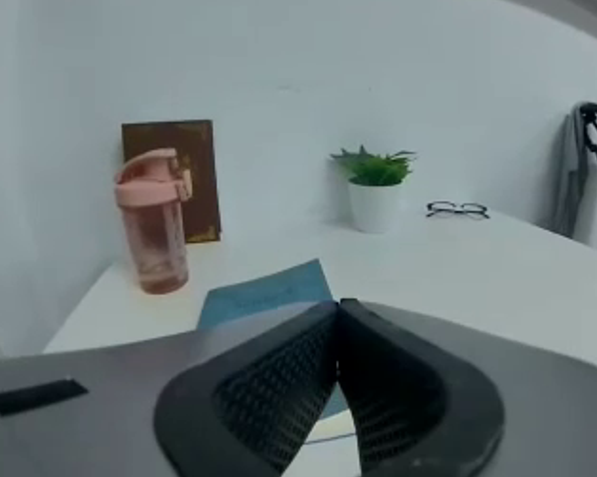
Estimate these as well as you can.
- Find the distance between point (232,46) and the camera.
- I'd estimate 44.2 cm.
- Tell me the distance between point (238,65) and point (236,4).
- My estimate is 11.8 cm.
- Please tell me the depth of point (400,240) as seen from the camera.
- The depth is 50.5 cm.
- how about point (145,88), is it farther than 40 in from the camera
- no
